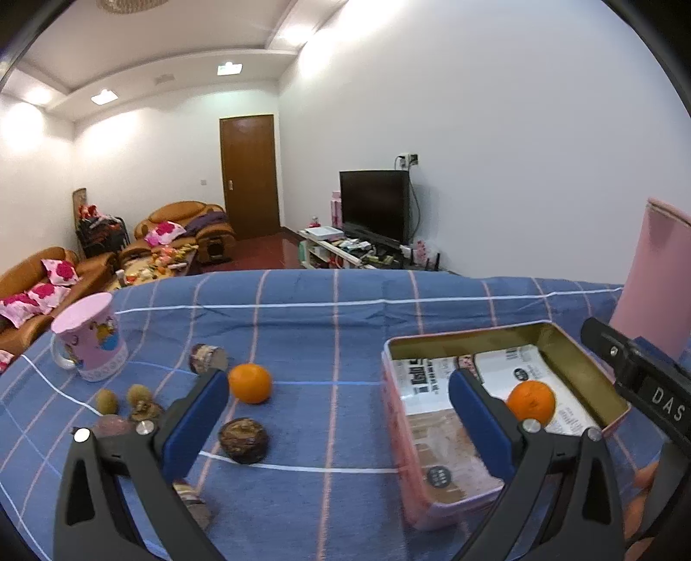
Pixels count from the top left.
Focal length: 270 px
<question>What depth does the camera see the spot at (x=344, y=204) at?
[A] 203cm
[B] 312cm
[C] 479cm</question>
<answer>[A] 203cm</answer>
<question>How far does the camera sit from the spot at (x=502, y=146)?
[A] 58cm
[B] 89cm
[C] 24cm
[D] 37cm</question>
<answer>[B] 89cm</answer>
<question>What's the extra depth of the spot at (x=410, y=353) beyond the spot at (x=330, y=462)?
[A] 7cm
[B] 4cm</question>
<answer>[A] 7cm</answer>
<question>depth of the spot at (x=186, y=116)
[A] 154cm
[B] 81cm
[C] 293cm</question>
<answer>[C] 293cm</answer>
